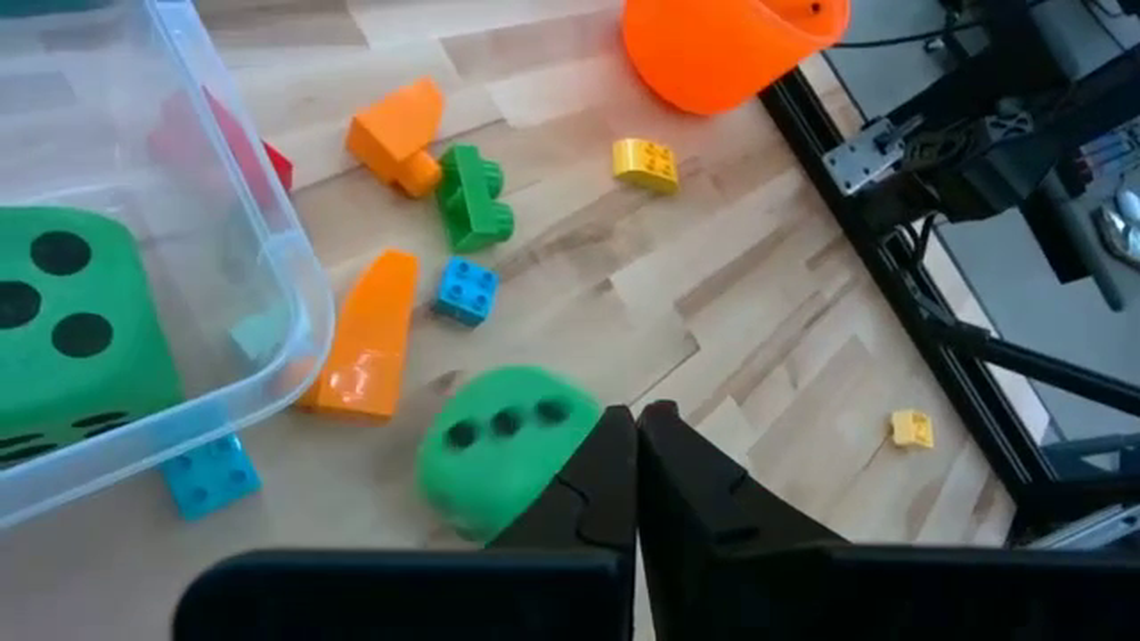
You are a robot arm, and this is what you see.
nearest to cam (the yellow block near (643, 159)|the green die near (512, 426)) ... green die
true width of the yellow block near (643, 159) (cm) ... 4
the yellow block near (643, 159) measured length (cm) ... 5
